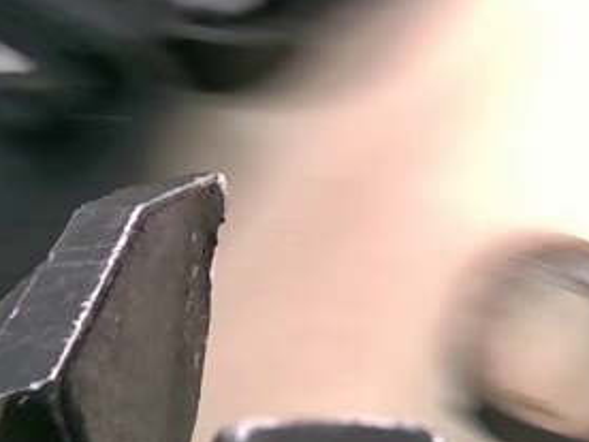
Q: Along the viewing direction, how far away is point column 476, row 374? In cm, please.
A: 18.8 cm
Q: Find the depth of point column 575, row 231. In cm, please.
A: 21.1 cm
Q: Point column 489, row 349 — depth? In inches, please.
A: 7.5 in
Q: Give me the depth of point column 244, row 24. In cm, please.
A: 23.4 cm
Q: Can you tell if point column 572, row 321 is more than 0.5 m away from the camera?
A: nope
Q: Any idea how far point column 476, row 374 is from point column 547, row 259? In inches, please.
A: 1.5 in
